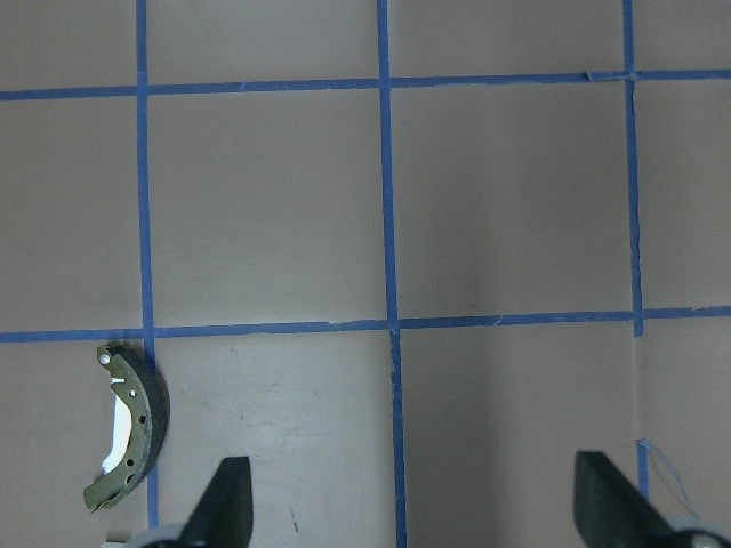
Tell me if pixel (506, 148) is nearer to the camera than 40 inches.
Yes
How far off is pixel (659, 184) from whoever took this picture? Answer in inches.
20.7
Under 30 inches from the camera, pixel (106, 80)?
Yes
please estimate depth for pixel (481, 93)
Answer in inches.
20.7
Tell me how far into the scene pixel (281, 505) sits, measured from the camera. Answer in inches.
20.3
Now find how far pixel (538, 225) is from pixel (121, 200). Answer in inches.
16.2
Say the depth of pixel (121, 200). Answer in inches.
20.4
